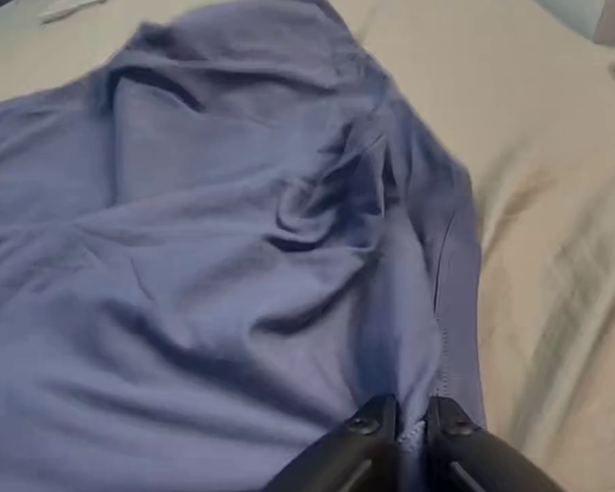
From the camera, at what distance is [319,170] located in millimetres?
177

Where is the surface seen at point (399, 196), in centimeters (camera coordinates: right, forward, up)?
(3.8, 15.7, 2.1)

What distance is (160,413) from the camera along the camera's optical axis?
0.130 metres

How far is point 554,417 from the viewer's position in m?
0.107

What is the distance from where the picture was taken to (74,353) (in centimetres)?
14.7

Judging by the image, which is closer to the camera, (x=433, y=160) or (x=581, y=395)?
(x=581, y=395)

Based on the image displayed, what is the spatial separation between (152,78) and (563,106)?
0.872ft

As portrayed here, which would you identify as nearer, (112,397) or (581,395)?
(581,395)

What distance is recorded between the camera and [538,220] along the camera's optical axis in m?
0.155

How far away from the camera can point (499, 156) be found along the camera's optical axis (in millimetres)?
181

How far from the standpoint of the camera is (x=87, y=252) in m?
0.170

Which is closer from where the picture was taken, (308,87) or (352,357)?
(352,357)

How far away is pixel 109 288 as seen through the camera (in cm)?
15.5

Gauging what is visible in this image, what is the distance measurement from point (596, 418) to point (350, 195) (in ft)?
0.438

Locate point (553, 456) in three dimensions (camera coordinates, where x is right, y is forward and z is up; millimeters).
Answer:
(78, 100, -73)

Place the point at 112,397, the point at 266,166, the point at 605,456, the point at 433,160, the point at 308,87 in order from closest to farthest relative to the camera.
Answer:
the point at 605,456
the point at 112,397
the point at 433,160
the point at 266,166
the point at 308,87

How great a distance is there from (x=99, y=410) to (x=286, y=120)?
16.5 centimetres

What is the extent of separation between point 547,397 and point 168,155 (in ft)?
0.675

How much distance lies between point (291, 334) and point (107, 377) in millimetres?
78

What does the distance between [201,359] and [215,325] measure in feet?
0.044

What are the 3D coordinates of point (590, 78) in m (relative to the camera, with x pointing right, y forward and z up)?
(0.210, 0.224, 0.133)

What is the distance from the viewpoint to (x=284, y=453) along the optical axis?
120 mm

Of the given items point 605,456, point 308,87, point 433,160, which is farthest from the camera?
point 308,87
